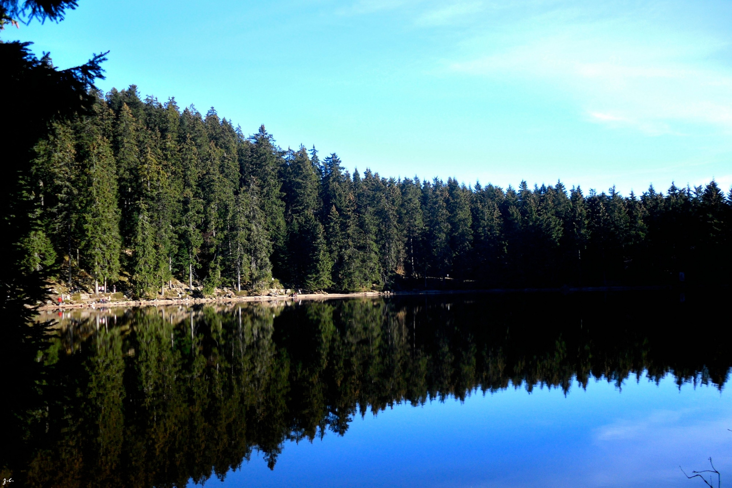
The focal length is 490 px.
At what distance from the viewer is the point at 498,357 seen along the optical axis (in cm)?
2353

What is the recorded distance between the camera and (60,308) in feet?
162

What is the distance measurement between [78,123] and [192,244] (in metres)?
21.5

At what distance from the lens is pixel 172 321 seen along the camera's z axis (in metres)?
39.2

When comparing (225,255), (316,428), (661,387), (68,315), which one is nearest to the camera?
(316,428)

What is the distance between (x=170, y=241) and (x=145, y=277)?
8012 millimetres

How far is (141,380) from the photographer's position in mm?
18953

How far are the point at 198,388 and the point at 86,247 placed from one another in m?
44.7

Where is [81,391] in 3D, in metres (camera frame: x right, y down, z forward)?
(-9.88, 5.12, 17.11)

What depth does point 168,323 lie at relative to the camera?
38125mm

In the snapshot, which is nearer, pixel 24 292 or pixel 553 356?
pixel 24 292

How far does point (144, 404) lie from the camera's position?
15.6 metres

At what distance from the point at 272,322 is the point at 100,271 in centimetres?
2675

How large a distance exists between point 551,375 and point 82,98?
18657 mm

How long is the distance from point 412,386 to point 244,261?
5760cm

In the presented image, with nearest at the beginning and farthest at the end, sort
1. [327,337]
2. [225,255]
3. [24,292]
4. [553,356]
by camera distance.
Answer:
[24,292] → [553,356] → [327,337] → [225,255]

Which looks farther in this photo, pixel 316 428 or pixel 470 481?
pixel 316 428

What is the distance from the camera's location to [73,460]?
1126cm

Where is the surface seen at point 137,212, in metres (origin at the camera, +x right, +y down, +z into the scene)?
(-29.17, -4.01, 62.91)

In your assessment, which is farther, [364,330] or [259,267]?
[259,267]

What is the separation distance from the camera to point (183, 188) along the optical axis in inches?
2923

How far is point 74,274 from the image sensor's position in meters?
56.3

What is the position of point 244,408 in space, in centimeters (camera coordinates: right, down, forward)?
(-380, 515, 1541)
